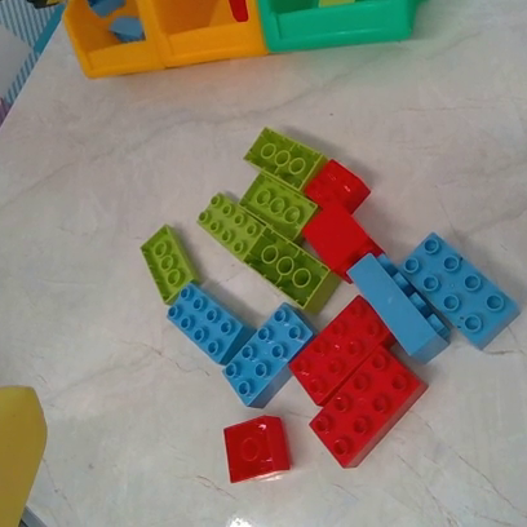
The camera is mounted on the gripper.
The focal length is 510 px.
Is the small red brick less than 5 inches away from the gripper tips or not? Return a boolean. false
